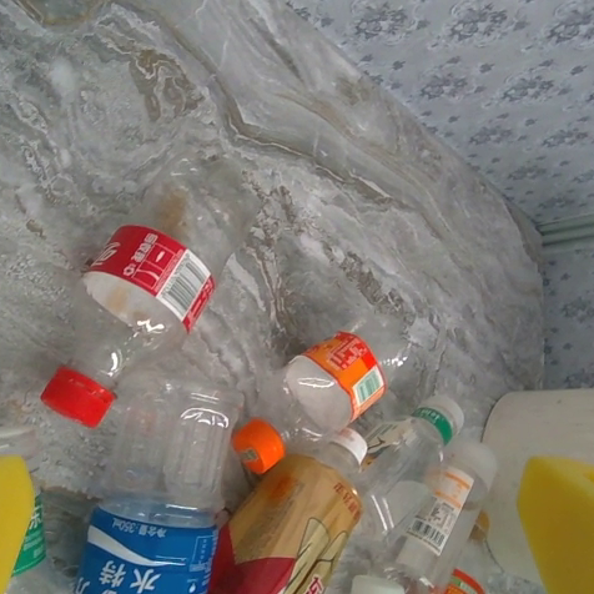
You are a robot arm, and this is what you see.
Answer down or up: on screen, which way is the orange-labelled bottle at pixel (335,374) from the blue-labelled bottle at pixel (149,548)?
up
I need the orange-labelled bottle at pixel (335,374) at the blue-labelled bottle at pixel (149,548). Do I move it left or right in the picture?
left
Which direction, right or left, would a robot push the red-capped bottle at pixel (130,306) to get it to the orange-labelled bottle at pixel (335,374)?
right
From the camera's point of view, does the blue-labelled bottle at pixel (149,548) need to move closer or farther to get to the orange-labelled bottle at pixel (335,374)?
farther
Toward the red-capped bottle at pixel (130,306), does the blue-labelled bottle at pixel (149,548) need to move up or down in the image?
up
